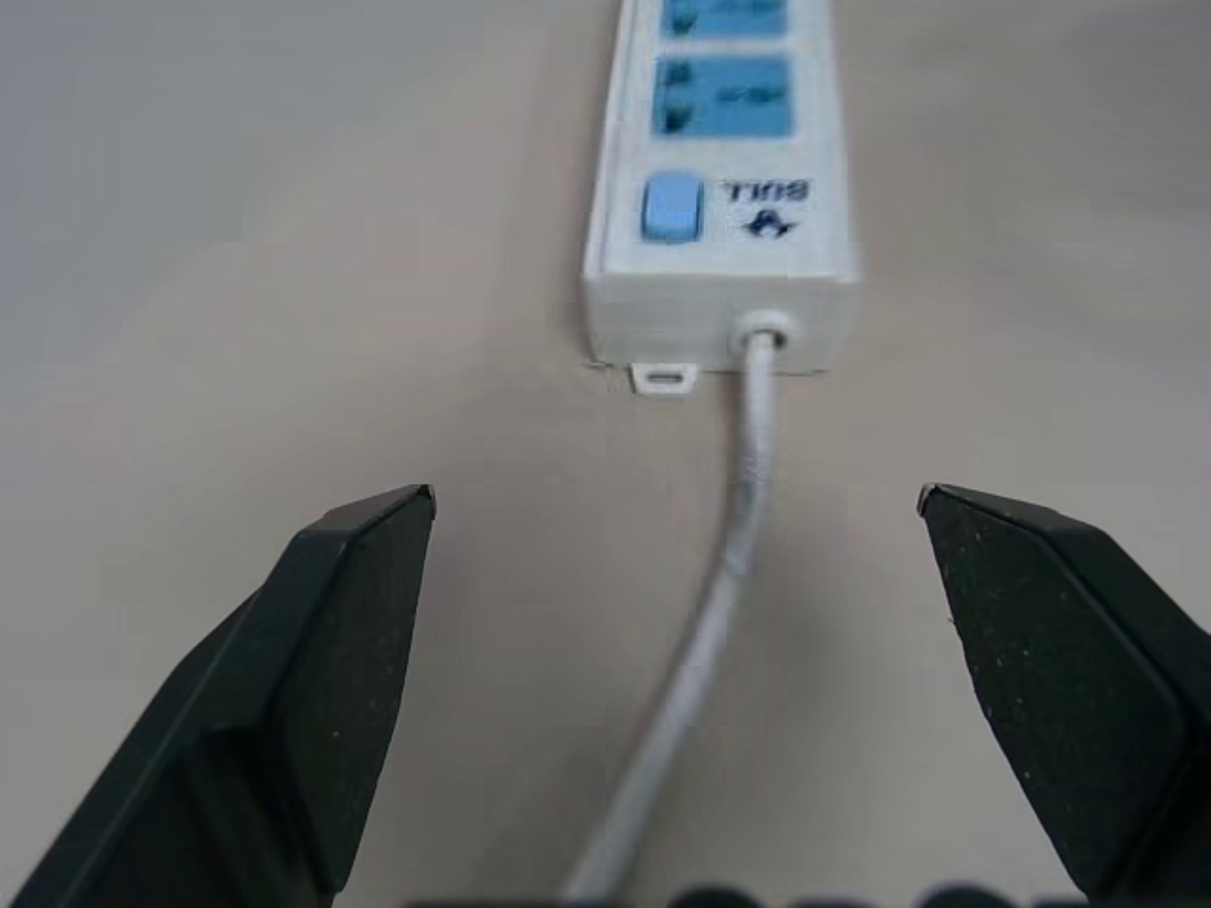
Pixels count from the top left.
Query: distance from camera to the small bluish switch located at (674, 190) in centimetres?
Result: About 16.1 cm
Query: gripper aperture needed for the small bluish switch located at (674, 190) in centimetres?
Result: About 1.2 cm
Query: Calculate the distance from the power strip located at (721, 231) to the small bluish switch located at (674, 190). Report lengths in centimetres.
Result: About 1.5 cm
